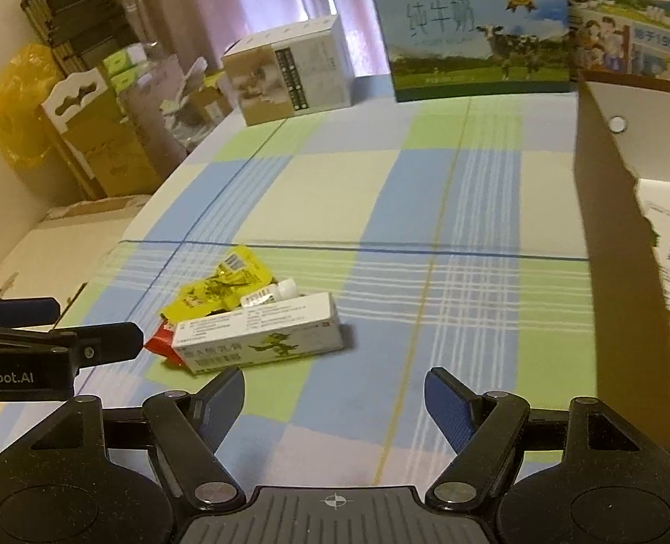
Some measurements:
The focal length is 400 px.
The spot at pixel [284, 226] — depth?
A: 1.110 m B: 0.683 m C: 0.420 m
C
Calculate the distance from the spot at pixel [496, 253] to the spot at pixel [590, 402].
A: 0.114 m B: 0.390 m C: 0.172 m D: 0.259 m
D
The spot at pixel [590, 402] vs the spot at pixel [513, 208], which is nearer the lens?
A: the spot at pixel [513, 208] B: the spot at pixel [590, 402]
B
